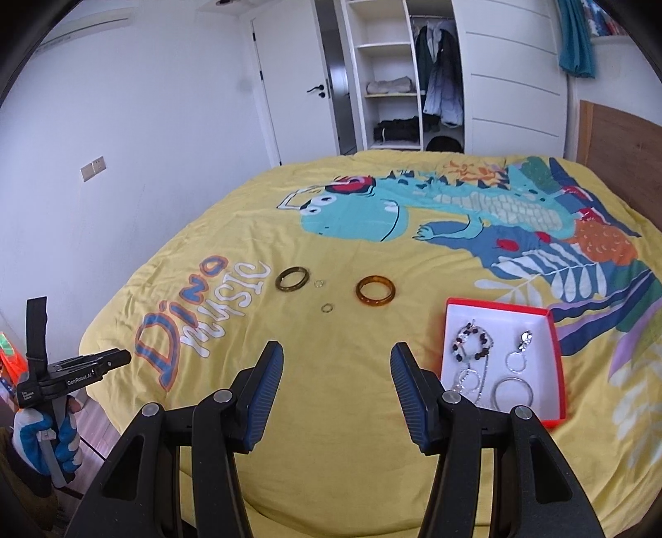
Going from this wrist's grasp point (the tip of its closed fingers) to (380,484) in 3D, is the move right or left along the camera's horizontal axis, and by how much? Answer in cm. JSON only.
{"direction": "right", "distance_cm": 5.2}

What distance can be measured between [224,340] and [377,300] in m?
0.30

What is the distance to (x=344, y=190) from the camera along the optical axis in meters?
0.89

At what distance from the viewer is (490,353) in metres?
0.35

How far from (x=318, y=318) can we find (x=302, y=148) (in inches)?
81.22

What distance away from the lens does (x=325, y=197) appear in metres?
0.86

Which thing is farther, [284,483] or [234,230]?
[234,230]

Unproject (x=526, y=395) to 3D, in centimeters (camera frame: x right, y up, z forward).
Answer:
(28.3, -16.8, 27.5)

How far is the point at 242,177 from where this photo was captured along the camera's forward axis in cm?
207.7

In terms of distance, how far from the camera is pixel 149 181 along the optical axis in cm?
124.8

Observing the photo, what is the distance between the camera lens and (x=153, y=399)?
0.34 metres

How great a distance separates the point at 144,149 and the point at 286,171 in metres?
1.03

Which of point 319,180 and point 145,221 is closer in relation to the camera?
point 319,180

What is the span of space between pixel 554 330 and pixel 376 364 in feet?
1.03

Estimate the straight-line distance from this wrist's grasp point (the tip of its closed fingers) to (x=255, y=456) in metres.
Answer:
0.27

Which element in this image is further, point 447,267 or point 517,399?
point 447,267

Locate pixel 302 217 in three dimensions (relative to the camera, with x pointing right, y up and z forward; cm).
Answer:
(-10.7, 20.5, 77.4)

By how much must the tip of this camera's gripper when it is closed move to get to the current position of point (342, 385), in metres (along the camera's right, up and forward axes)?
(0.007, -0.114, 0.227)

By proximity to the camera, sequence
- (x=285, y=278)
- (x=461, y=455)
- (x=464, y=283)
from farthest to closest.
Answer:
(x=285, y=278) > (x=464, y=283) > (x=461, y=455)

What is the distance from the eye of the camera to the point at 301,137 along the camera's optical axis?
1982mm

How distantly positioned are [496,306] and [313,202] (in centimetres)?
67.3

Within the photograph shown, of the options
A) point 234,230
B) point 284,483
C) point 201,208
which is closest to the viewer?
point 284,483

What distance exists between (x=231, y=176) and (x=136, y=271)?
4.985 feet

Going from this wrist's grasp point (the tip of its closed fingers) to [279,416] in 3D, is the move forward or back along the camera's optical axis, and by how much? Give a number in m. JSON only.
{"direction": "forward", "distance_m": 0.195}

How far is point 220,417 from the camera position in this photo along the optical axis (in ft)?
0.22

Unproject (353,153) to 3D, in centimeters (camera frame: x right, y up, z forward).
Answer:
(14.1, 112.7, 202.2)

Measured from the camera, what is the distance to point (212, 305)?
1.700 feet
